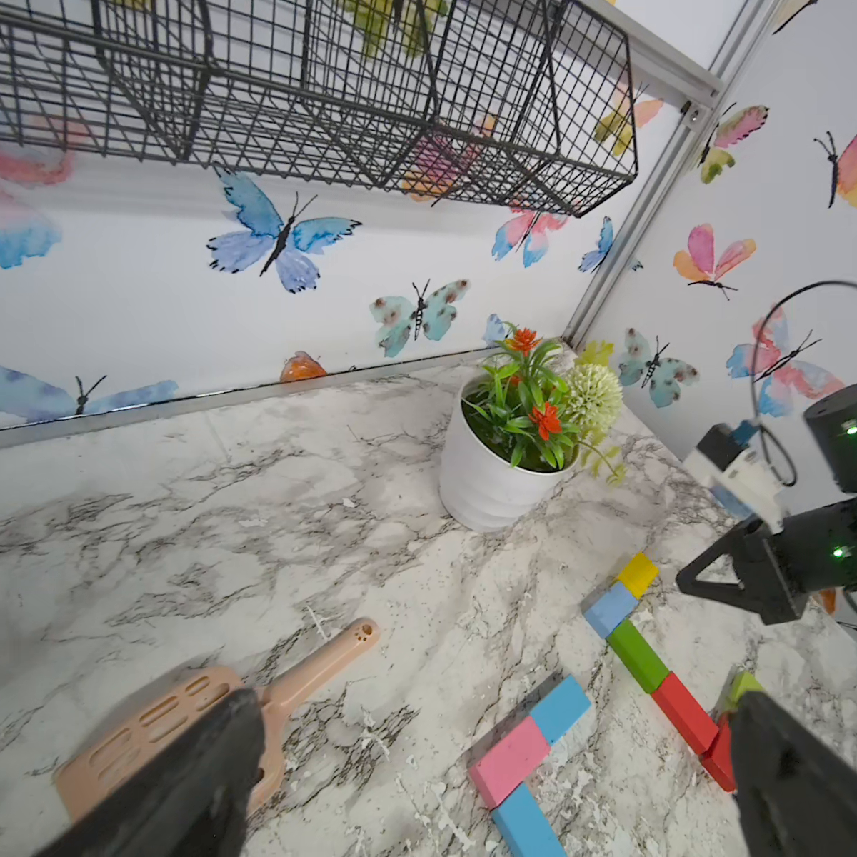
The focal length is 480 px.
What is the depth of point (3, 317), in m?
0.35
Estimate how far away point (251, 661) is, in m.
0.34
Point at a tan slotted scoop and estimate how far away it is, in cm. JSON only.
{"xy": [108, 763], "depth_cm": 26.8}
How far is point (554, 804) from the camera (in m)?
0.37
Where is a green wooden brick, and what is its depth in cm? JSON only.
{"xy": [626, 640], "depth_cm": 47.5}
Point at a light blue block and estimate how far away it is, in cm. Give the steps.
Pixel: (560, 709)
Edges: (540, 729), (583, 690)
Size in pixels = √((583 − 540)² + (729 − 690)²) = 58 px
Real size ≈ 5.0 cm
Depth = focal length × real size ÷ size in pixels = 480 × 5.0 ÷ 58 = 41.4 cm
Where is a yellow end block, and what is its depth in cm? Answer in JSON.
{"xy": [640, 573], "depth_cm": 54.4}
